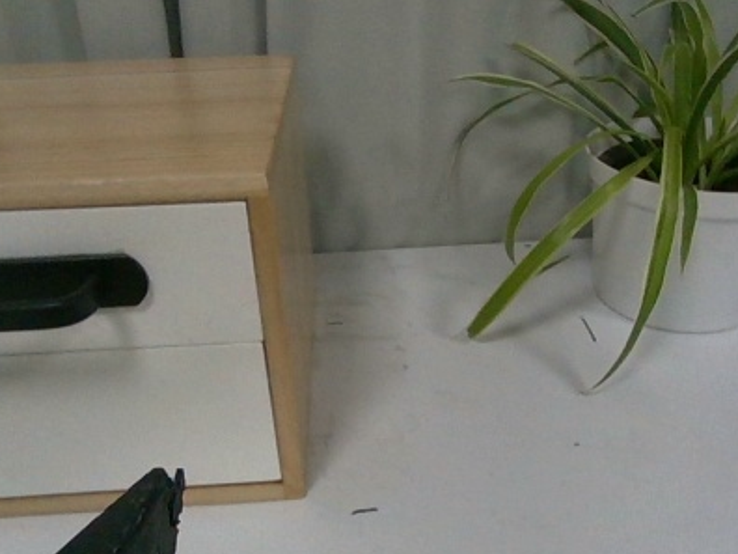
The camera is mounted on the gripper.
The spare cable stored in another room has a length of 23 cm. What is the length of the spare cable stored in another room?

23 cm

Kindly provide the distance between pixel [630, 81] and pixel [459, 478]. (in centimetres) Roughly is fine.

approximately 37 cm

whats closer to the camera pixel [582, 398] or the cabinet near [280, 278]

the cabinet near [280, 278]

Determine the distance from the cabinet near [280, 278] to pixel [582, 398]. (in centimetres) Roughly is fine.

approximately 26 cm

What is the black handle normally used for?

Pulling something open

Need depth of pixel [282, 489] from the camera. (in centimetres) Roughly is fine.

approximately 45 cm

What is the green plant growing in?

The green plant is in a white pot.

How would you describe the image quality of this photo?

The photo is somewhat soft and grainy, with muted colours.

